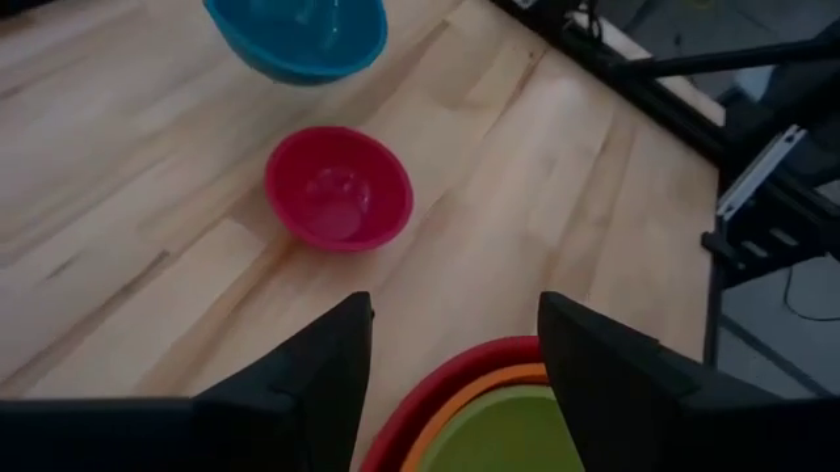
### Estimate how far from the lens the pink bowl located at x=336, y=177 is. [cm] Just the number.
37.1

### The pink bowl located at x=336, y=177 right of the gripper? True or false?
false

